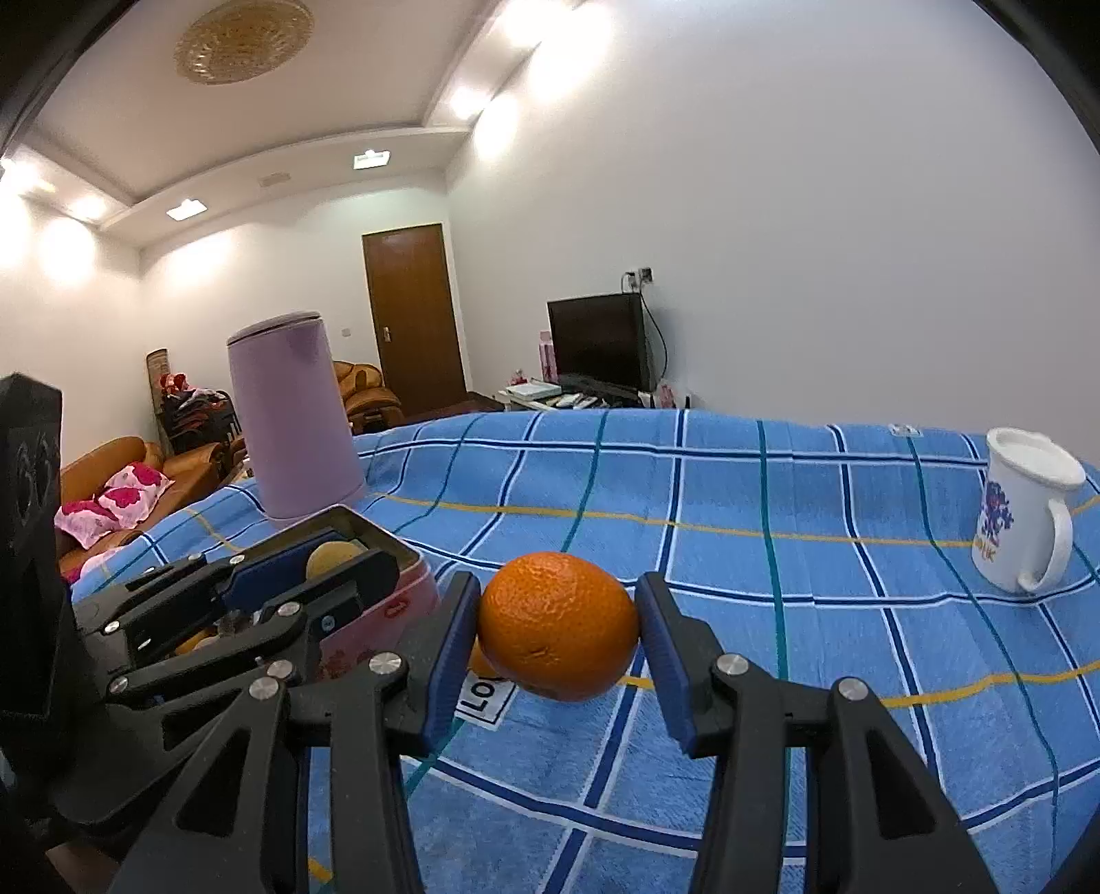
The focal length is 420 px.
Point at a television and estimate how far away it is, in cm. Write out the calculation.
Pixel: (597, 333)
Edges: (593, 295), (604, 383)
Apparent span = sqrt((604 - 593)^2 + (383 - 295)^2) = 89 px
Actual span ≈ 43.4 cm
Depth = focal length * actual span / apparent span = 420 * 43.4 / 89 = 204.8 cm
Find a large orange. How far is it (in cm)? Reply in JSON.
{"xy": [555, 619], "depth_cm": 9.9}
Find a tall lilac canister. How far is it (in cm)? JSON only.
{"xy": [288, 405], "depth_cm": 37.2}
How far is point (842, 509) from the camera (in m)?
0.289
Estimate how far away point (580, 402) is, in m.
2.049
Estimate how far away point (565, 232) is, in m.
2.152
